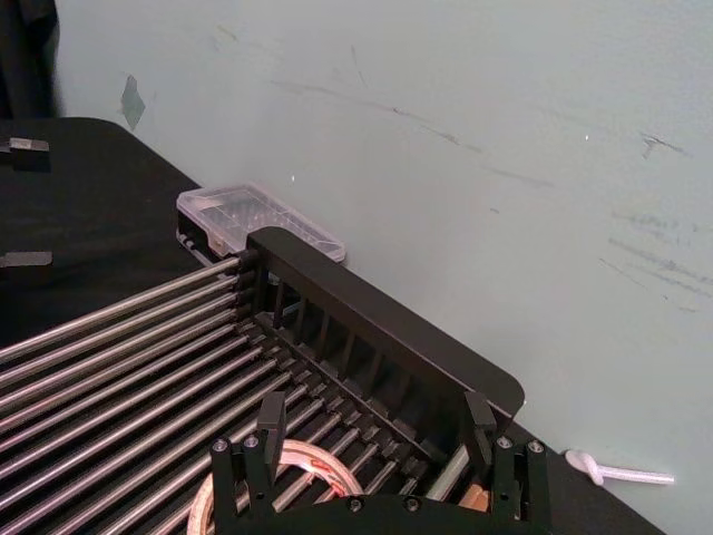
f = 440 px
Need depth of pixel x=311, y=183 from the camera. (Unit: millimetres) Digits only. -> 434
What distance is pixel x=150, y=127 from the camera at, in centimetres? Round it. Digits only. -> 62
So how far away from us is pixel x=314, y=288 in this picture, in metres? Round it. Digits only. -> 0.30
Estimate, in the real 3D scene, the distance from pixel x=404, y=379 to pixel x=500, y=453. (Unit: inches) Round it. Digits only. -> 5
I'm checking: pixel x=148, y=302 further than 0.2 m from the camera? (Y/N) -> Y.
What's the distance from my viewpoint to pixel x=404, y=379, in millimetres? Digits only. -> 277
